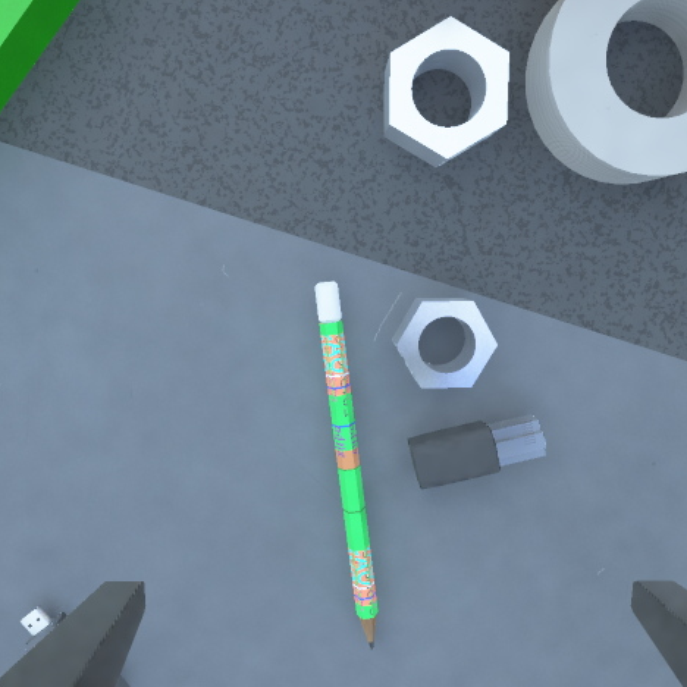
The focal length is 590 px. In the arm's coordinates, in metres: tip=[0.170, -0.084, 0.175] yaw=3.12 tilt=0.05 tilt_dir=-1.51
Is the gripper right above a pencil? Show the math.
Pencil: pixel (347, 454)
Where the gripper would land: (356, 421)
Offset right in the image ≈ -0.003 m
Offset up in the image ≈ -0.008 m
Image right, in the arm's axes = (cos(yaw), sin(yaw)) = (cos(3.12), sin(3.12)) = (-1.000, 0.022)
Image up, in the arm's axes = (-sin(yaw), cos(yaw)) = (-0.022, -1.000)
Move = offset right * image right + offset up * image up = -0.003 * (-1.000, 0.022) + (-0.008) * (-0.022, -1.000) = (0.003, 0.008) m
New position = tip + move = (0.170, -0.084) + (0.003, 0.008) = (0.173, -0.076) m
Distance to move = sqrt(0.003^2 + 0.008^2) = 0.009 m
Lined up (within 0.02 m)? 0.009 < 0.02, so yes
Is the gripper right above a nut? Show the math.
Nut: pixel (469, 354)
Where the gripper would land: (356, 421)
Offset right in the image ≈ 0.033 m
Offset up in the image ≈ 0.024 m
Image right, in the arm's axes = (cos(yaw), sin(yaw)) = (cos(3.12), sin(3.12)) = (-1.000, 0.022)
Image up, in the arm's axes = (-sin(yaw), cos(yaw)) = (-0.022, -1.000)
Move = offset right * image right + offset up * image up = 0.033 * (-1.000, 0.022) + 0.024 * (-0.022, -1.000) = (-0.034, -0.023) m
New position = tip + move = (0.170, -0.084) + (-0.034, -0.023) = (0.136, -0.107) m
Distance to move = sqrt((-0.034)^2 + (-0.023)^2) = 0.041 m
Lined up (within 0.02 m)? 0.041 >= 0.02, so no
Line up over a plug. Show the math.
Plug: pixel (474, 449)
Where the gripper would land: (356, 421)
Offset right in the image ≈ 0.035 m
Offset up in the image ≈ -0.004 m
Image right, in the arm's axes = (cos(yaw), sin(yaw)) = (cos(3.12), sin(3.12)) = (-1.000, 0.022)
Image up, in the arm's axes = (-sin(yaw), cos(yaw)) = (-0.022, -1.000)
Move = offset right * image right + offset up * image up = 0.035 * (-1.000, 0.022) + (-0.004) * (-0.022, -1.000) = (-0.035, 0.005) m
New position = tip + move = (0.170, -0.084) + (-0.035, 0.005) = (0.135, -0.079) m
Distance to move = sqrt((-0.035)^2 + 0.005^2) = 0.035 m
Already lined up (within 0.02 m)? 0.035 >= 0.02, so no
